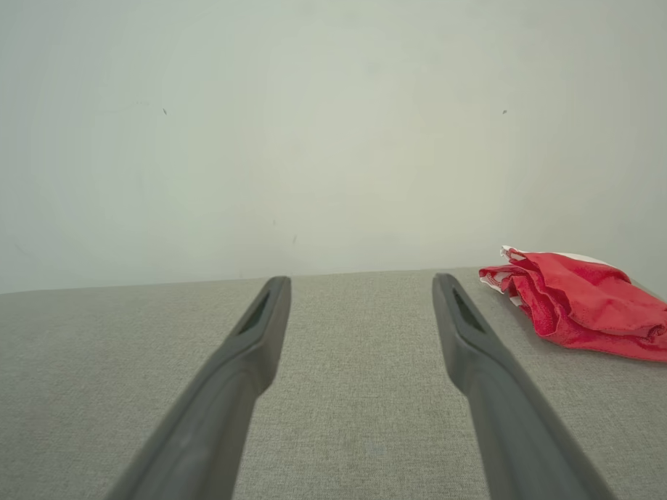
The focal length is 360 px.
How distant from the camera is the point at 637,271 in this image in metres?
0.61

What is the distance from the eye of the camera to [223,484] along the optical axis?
0.215ft

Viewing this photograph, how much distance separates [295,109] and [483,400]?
59.0 centimetres

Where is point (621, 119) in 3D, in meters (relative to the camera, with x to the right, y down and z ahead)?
(0.469, -0.214, 0.522)

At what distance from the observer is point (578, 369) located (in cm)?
27.1

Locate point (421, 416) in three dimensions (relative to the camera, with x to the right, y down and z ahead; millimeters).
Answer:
(63, 120, 251)

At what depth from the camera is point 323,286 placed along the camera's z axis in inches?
18.36

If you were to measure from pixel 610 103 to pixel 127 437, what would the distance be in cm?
74.5

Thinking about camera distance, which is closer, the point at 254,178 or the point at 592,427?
the point at 592,427

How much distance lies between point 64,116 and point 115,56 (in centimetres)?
14.8

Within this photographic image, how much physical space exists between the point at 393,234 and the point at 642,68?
18.86 inches

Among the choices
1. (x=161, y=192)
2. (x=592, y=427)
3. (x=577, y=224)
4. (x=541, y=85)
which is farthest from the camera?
(x=161, y=192)

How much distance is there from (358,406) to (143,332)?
0.842 ft

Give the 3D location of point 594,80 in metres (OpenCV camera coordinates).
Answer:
(0.411, -0.268, 0.510)

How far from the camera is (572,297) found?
0.931 feet

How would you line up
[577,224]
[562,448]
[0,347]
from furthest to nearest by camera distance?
[577,224] → [0,347] → [562,448]

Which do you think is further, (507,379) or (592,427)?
(592,427)

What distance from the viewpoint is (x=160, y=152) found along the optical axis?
64.8 cm

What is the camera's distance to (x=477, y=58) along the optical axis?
0.53 meters

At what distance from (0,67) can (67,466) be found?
716 millimetres

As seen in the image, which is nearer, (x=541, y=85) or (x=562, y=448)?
(x=562, y=448)

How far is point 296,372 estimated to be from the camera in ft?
1.01

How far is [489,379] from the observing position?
0.231 ft
